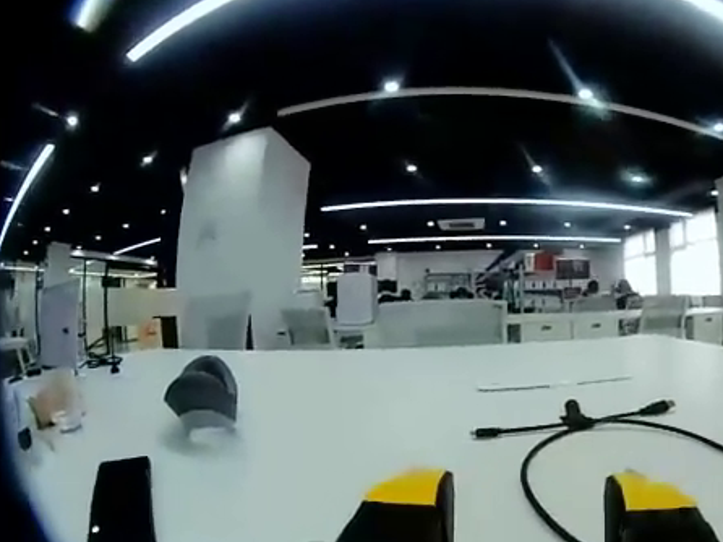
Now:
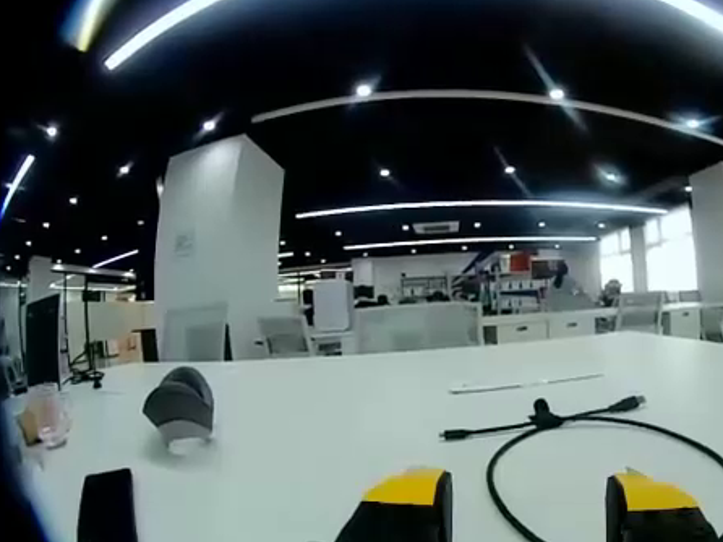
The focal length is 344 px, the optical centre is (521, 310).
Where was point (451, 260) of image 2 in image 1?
[475, 257]
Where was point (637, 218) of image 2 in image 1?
[663, 220]
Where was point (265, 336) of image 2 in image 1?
[287, 327]
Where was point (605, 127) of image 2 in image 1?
[631, 128]
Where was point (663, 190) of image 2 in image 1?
[689, 193]
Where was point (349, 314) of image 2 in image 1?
[372, 307]
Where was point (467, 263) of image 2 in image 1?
[491, 261]
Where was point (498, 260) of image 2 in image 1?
[522, 258]
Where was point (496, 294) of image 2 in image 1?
[520, 292]
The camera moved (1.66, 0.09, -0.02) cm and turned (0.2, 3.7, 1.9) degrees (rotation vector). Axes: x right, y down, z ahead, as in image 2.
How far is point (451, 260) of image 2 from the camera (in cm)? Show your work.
Same point in image 1: (475, 257)
Lens distortion: small
Corrected for the turn = (475, 257) rotated by (-0.2, -3.7, -1.9) degrees = (450, 260)
Parallax in x = 450 - 451 = -1 px, too small to triangulate
Estimated depth ≈ 539.0 cm
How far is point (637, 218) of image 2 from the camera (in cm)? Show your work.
Same point in image 1: (663, 220)
Lens distortion: too large to triangulate
Estimated depth ≈ 592.4 cm
